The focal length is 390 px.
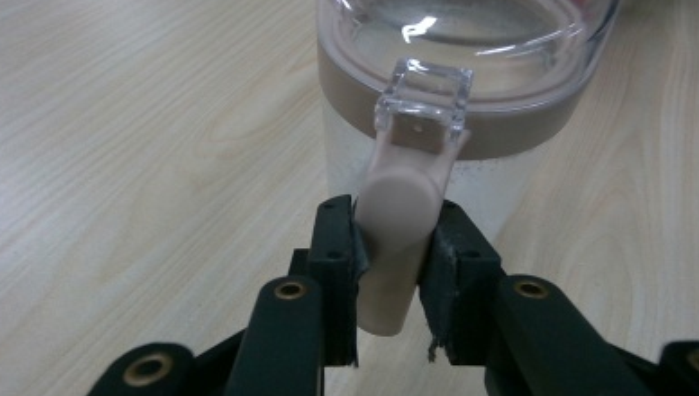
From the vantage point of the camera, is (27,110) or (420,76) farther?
(27,110)

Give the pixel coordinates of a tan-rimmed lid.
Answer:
[469,45]

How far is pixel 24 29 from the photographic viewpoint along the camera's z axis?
27.8 centimetres

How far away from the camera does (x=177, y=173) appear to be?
0.199m

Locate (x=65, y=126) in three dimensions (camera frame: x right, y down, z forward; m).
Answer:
(-0.159, -0.040, 0.219)

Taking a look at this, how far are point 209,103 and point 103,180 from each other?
7.2 centimetres

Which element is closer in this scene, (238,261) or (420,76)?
(420,76)

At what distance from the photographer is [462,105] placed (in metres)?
0.074

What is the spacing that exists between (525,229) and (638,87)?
148mm

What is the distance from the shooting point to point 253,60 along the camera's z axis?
258mm

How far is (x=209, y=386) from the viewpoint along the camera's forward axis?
0.064 metres

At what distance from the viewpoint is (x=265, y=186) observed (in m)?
0.195

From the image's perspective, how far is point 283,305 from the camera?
0.068 m

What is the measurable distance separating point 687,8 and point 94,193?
431 millimetres

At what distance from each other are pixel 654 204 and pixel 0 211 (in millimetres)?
314

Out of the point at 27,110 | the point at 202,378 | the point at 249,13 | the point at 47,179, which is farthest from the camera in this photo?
the point at 249,13

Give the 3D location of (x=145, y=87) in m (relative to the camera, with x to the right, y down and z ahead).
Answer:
(-0.125, -0.068, 0.241)

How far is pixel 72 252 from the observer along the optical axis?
0.172m
